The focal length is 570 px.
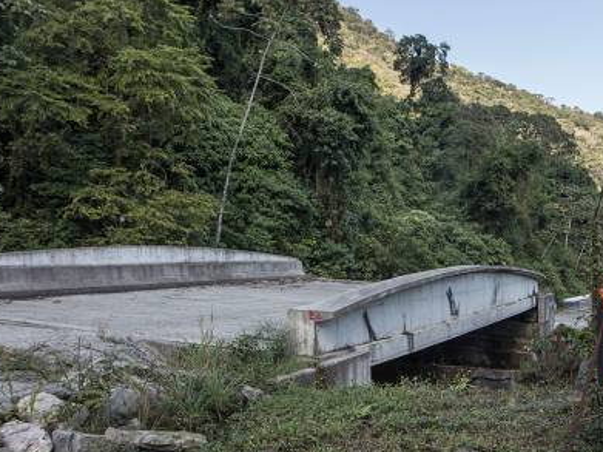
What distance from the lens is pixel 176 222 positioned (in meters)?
18.5

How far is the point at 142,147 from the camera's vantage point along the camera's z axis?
18.2 m

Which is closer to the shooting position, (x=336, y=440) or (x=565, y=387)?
(x=336, y=440)

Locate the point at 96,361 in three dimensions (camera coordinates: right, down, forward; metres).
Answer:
(-2.13, 1.55, 7.19)

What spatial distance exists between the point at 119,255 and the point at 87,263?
1.10 m

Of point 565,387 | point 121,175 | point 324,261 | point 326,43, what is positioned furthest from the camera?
point 326,43

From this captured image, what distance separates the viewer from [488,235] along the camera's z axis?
97.5ft

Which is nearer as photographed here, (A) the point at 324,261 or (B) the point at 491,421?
(B) the point at 491,421

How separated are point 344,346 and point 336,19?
2461 centimetres

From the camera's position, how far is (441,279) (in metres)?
11.8

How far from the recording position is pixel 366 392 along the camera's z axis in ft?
23.6

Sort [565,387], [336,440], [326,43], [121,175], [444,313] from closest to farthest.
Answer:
[336,440]
[565,387]
[444,313]
[121,175]
[326,43]

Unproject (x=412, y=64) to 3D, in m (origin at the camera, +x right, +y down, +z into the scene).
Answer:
(9.10, -12.73, 45.94)

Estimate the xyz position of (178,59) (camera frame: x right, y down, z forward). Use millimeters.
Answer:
(-3013, -4473, 17779)

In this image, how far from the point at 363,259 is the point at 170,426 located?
58.4 feet

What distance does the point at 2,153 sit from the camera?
19.1m

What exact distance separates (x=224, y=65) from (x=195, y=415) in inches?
933

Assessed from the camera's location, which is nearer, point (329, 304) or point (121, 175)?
point (329, 304)

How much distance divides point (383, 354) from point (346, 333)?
40.3 inches

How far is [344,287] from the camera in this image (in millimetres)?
17371

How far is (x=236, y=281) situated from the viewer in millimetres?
18928

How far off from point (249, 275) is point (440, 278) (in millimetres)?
8983

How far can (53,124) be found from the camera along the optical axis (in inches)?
711
